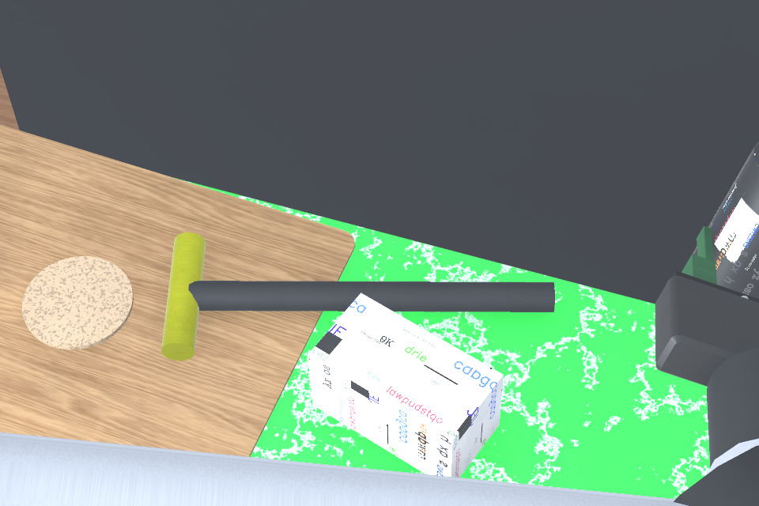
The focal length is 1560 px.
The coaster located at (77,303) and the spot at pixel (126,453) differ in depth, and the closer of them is the spot at pixel (126,453).
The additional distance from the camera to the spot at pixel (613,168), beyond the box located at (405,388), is 0.5m.
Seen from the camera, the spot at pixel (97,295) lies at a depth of 1.3m.
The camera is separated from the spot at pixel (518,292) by 1.3m.
